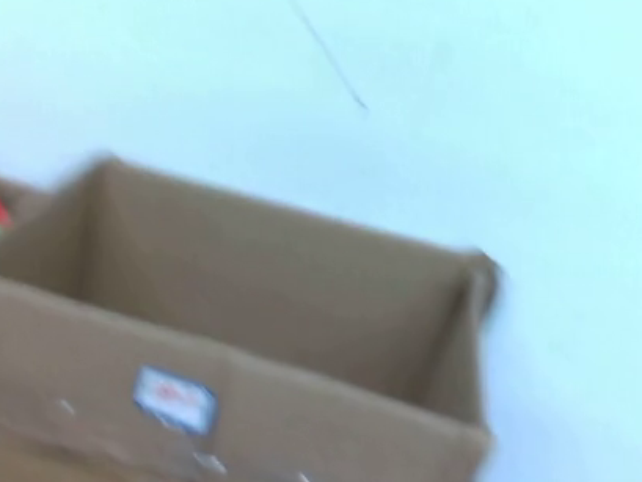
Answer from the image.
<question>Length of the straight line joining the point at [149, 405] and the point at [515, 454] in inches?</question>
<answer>12.8 in</answer>
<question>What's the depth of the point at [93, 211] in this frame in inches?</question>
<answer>25.1 in</answer>
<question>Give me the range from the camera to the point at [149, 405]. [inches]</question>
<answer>18.4 in</answer>
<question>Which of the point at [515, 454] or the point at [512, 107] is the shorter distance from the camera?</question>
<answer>The point at [512, 107]</answer>
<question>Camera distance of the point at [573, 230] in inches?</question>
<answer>23.7 in</answer>
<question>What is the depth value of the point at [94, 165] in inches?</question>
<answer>24.2 in</answer>
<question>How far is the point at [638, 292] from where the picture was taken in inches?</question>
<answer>24.1 in</answer>
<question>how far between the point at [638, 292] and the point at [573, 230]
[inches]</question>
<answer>2.4 in</answer>
